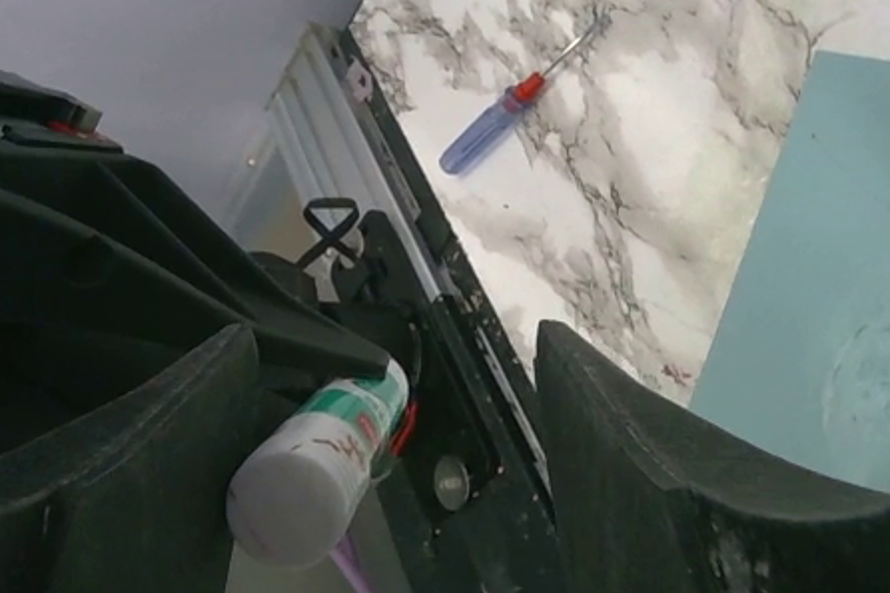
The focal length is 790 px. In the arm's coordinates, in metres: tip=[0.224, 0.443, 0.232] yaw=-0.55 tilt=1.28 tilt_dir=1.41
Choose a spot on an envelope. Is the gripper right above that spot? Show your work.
Envelope: pixel (883, 332)
Spot straight below the gripper: (394, 339)
Error right in the image: about 0.001 m
Error up in the image: about 0.011 m
Image right, in the arm's axes = (cos(yaw), sin(yaw)) = (cos(-0.55), sin(-0.55)) = (0.853, -0.523)
Image up, in the arm's axes = (-sin(yaw), cos(yaw)) = (0.523, 0.853)
Move = error right * image right + error up * image up = 0.001 * (0.853, -0.523) + 0.011 * (0.523, 0.853) = (0.007, 0.009) m
New position = tip + move = (0.224, 0.443) + (0.007, 0.009) = (0.231, 0.452) m
Length of the move = sqrt(0.007^2 + 0.009^2) = 0.011 m
Lined up (within 0.02 m)? 0.011 < 0.02, so yes
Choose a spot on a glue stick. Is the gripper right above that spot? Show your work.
Glue stick: pixel (296, 492)
Spot straight below the gripper: (394, 339)
Error right in the image: about 0.008 m (measured parallel to the ground, though from here the point appears left of the landing spot)
Error up in the image: about -0.026 m
Image right, in the arm's axes = (cos(yaw), sin(yaw)) = (cos(-0.55), sin(-0.55)) = (0.853, -0.523)
Image up, in the arm's axes = (-sin(yaw), cos(yaw)) = (0.523, 0.853)
Move = error right * image right + error up * image up = 0.008 * (0.853, -0.523) + (-0.026) * (0.523, 0.853) = (-0.007, -0.026) m
New position = tip + move = (0.224, 0.443) + (-0.007, -0.026) = (0.217, 0.417) m
Length of the move = sqrt((-0.007)^2 + (-0.026)^2) = 0.027 m
Lined up (within 0.02 m)? 0.027 >= 0.02, so no
